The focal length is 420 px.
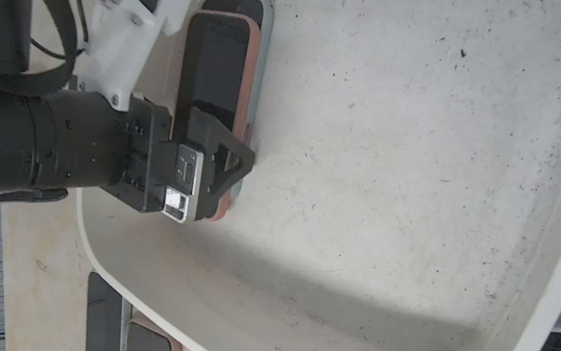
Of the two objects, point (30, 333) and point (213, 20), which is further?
point (30, 333)

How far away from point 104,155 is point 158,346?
0.238m

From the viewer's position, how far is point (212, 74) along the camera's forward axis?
36.0cm

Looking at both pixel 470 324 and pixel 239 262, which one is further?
pixel 239 262

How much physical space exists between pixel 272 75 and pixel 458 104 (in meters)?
0.145

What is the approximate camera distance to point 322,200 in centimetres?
31.1

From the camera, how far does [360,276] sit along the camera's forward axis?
11.37 inches

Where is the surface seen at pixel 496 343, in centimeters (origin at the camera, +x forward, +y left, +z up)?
(22.4, -12.2, -8.9)

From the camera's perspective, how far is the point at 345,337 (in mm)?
291

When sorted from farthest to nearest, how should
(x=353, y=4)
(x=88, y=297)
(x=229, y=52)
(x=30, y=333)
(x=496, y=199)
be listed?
(x=30, y=333), (x=88, y=297), (x=229, y=52), (x=353, y=4), (x=496, y=199)

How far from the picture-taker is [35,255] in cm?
57.7

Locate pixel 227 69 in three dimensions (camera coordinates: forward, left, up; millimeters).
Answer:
(352, 42, 76)

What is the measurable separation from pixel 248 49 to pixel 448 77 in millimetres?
153

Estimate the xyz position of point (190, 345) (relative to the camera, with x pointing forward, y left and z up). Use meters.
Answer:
(0.279, 0.063, -0.110)

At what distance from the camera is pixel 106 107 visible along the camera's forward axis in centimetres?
26.3

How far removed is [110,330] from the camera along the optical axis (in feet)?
1.535

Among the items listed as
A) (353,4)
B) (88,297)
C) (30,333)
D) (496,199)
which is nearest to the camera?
(496,199)

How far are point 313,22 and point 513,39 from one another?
0.135 m

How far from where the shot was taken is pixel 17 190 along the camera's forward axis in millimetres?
234

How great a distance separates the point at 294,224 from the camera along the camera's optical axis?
32.5 centimetres

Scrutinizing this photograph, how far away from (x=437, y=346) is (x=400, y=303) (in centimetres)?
3.4

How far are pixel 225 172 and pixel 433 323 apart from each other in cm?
16.9
